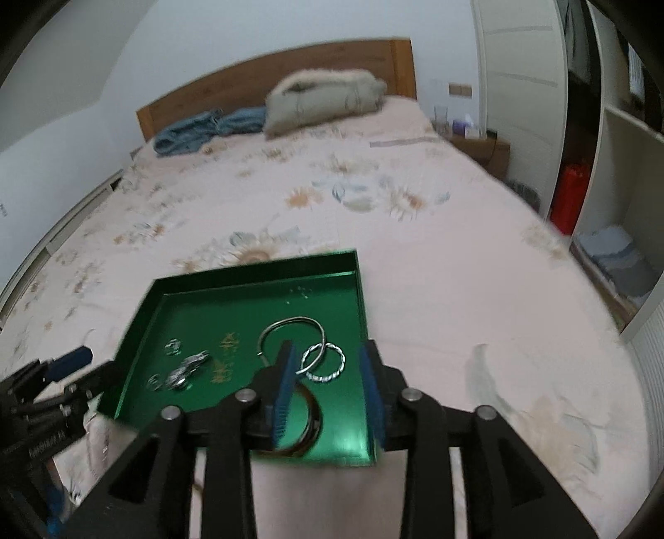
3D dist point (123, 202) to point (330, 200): 1.092 m.
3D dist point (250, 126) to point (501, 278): 1.234 m.
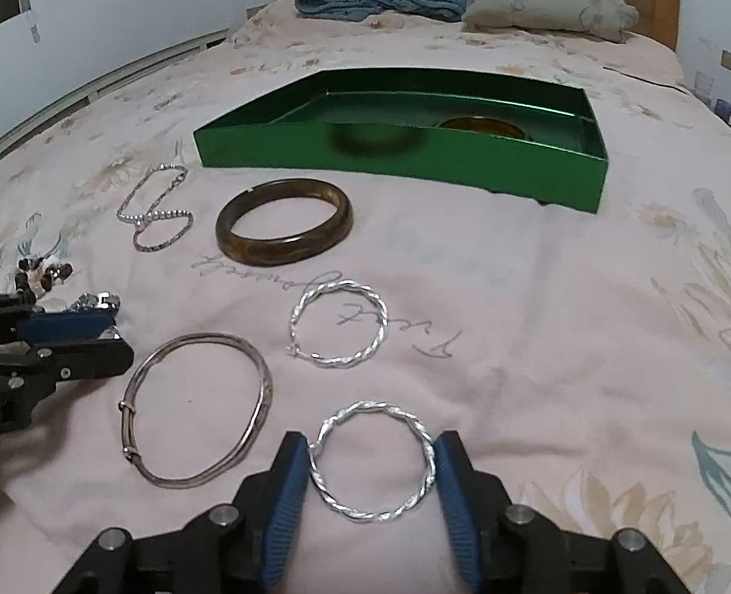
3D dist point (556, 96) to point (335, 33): 1.134 m.
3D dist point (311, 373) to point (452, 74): 0.364 m.
